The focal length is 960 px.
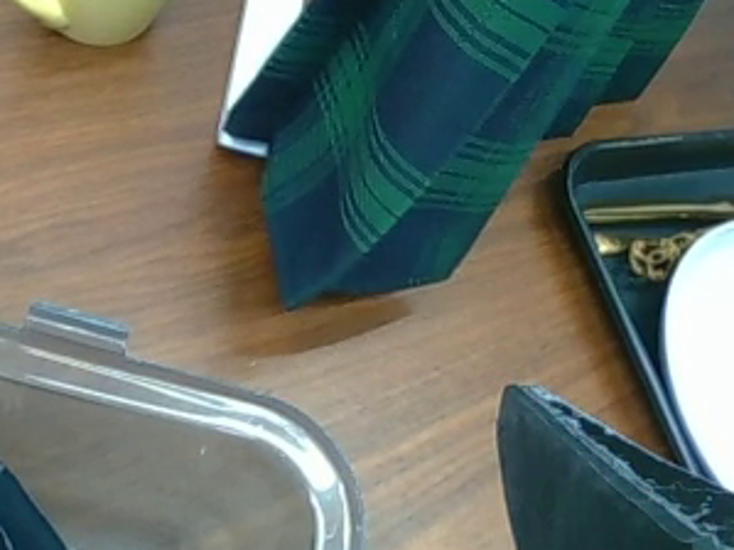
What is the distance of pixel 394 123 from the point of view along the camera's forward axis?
14.01 inches

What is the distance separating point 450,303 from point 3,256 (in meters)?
0.21

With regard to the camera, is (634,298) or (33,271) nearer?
(33,271)

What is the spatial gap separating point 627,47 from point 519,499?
0.44 meters

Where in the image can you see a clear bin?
(305, 462)

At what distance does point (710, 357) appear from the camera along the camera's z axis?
1.697 feet

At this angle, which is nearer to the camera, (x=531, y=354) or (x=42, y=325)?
(x=42, y=325)

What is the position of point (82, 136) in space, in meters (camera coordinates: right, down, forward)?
(-0.136, -0.066, 0.445)

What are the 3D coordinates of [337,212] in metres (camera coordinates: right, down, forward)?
(-0.013, -0.026, 0.398)

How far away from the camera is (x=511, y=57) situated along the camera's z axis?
1.088 feet

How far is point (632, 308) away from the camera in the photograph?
1.695 feet

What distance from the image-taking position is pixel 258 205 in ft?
1.53

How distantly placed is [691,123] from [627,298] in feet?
0.51

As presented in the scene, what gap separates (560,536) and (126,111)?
1.264 feet

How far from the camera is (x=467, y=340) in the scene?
1.558 feet

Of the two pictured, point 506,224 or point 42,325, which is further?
point 506,224

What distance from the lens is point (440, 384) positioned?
458 millimetres

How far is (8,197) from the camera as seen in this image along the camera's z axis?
417 millimetres
